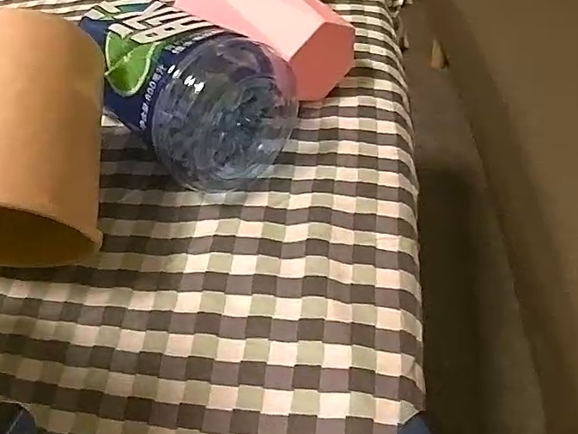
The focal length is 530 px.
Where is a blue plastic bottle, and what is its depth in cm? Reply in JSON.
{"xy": [209, 95], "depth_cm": 20.3}
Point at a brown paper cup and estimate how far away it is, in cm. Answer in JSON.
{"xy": [3, 169], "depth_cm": 16.5}
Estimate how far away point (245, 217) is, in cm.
23.6
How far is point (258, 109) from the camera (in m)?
0.22
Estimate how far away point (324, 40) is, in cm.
24.7
